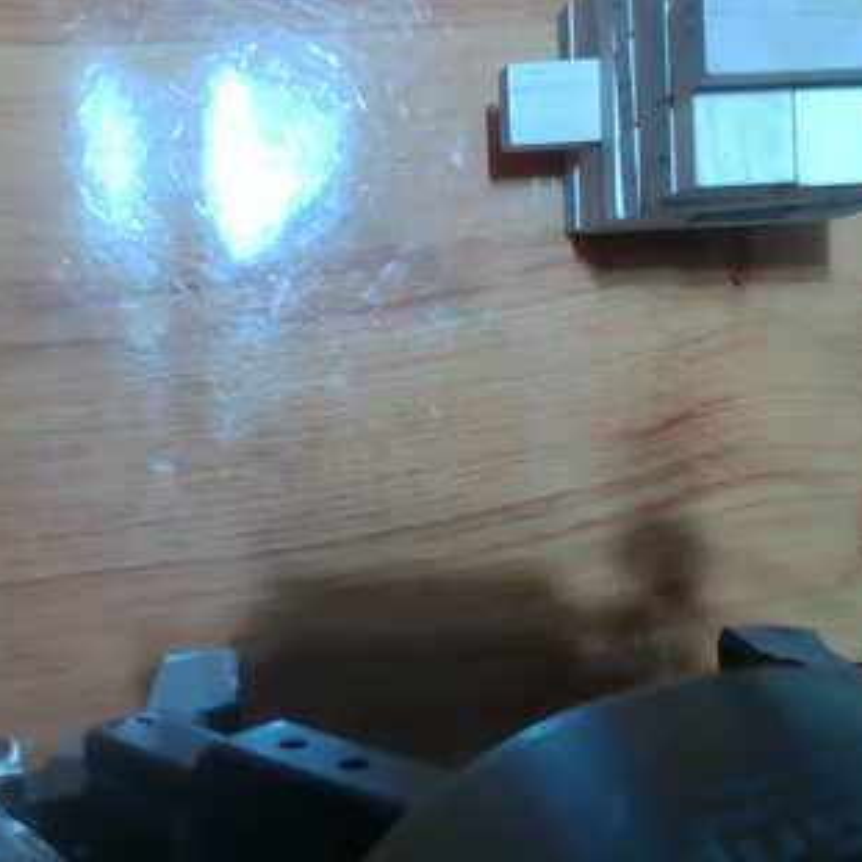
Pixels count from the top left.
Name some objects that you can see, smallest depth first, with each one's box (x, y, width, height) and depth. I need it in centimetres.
wooden block: [635, 0, 39, 122]; 33.1 cm
wooden block: [637, 103, 39, 110]; 33.2 cm
wooden block: [613, 33, 27, 92]; 35.5 cm
wooden block: [615, 125, 31, 97]; 35.5 cm
wooden block: [499, 58, 105, 94]; 38.0 cm

